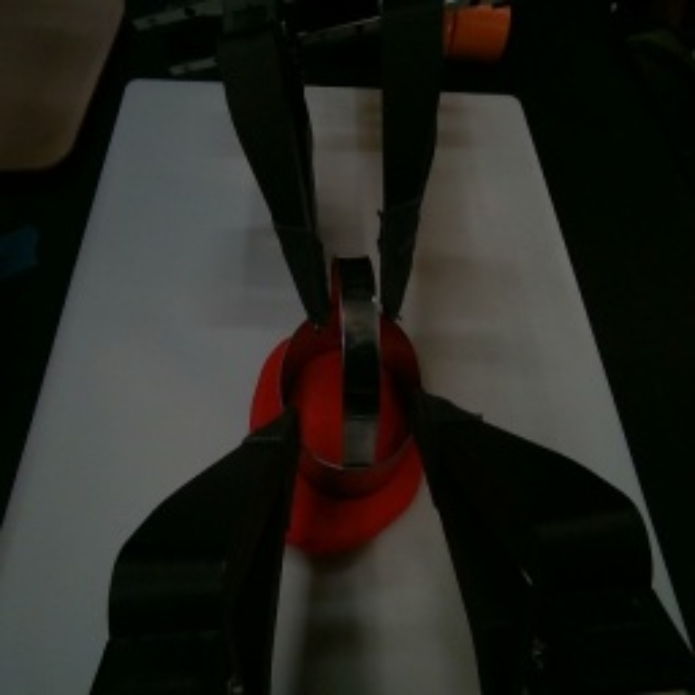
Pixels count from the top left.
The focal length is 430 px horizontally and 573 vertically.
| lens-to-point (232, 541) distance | 74mm. |
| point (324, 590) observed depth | 172mm. |
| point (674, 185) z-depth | 288mm. |
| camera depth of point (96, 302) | 221mm. |
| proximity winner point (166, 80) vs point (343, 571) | Point (343, 571). |
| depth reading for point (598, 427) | 212mm. |
